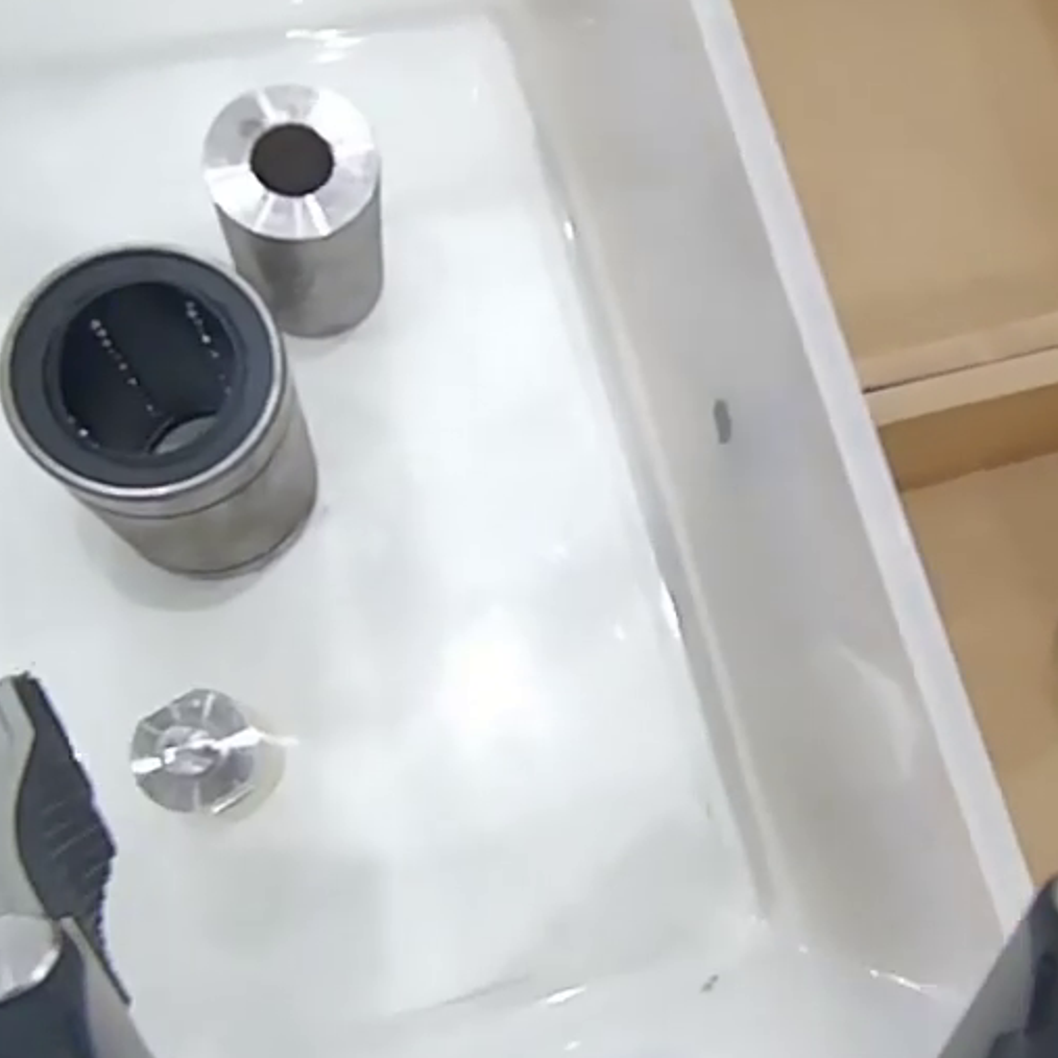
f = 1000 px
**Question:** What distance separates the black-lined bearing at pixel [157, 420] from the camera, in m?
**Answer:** It's roughly 0.244 m from the lens.

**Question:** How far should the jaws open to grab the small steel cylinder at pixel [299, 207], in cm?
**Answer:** 3.4 cm

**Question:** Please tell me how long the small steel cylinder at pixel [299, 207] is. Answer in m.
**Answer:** About 0.058 m, I think.

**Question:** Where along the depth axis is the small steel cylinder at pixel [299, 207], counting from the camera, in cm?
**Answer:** 21.4 cm.

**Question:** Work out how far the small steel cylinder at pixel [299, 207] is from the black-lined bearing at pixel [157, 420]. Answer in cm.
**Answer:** Best guess: 6.7 cm.

